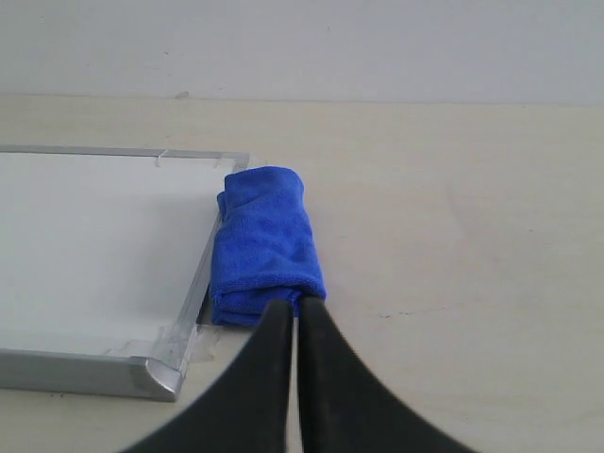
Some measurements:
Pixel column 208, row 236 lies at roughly 42 cm from the camera.
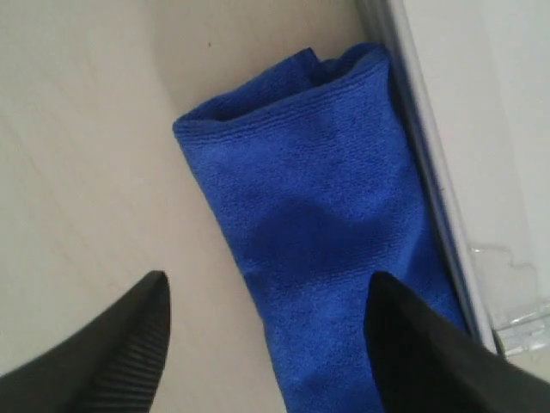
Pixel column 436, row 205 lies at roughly 16 cm from the camera.
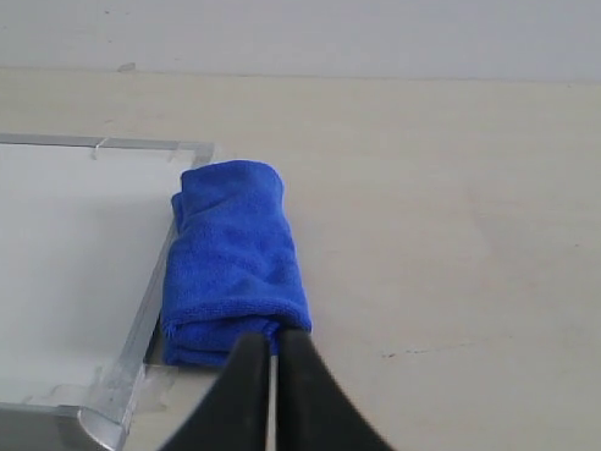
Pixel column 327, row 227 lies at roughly 44 cm from the camera.
